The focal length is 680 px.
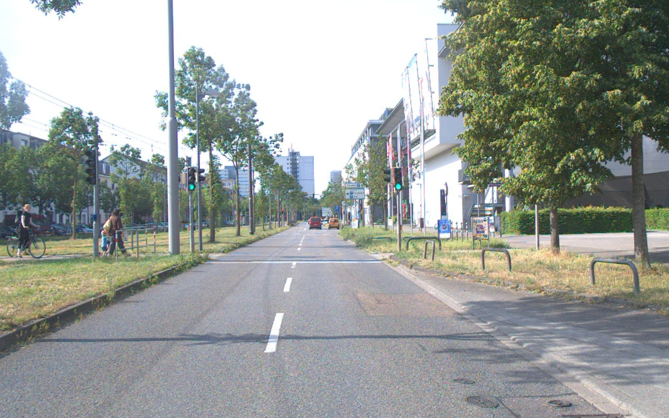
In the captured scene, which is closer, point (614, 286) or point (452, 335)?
point (452, 335)

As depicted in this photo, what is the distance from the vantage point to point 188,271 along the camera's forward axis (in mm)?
18692

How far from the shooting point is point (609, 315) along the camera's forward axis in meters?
9.73

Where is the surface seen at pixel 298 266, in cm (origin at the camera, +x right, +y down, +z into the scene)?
(-110, 164, 2067)

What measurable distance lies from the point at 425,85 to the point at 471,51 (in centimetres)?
5887

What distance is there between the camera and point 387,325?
9.67 meters

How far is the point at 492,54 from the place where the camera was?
1414cm

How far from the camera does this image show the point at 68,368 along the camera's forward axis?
6.99 m

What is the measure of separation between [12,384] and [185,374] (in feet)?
5.03

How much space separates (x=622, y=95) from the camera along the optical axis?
12.2m

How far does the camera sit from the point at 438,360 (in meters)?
7.25

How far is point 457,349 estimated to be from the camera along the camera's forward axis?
793cm

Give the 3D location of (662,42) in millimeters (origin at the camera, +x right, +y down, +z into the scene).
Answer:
(6676, -3240, 13767)

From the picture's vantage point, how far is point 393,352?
778 centimetres

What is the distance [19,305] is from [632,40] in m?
11.2

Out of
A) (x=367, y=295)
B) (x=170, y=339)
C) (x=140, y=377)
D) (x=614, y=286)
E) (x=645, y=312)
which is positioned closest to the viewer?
(x=140, y=377)

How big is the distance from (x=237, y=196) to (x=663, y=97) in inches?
1425

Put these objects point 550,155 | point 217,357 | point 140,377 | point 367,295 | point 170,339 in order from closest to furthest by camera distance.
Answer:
point 140,377, point 217,357, point 170,339, point 367,295, point 550,155

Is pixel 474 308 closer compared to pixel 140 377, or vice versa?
pixel 140 377

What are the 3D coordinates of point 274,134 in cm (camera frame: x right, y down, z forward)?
(-424, -504, 4904)

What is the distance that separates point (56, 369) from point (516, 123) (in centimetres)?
1081

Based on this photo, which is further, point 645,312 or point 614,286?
point 614,286

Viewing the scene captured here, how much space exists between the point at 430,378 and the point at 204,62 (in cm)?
3025
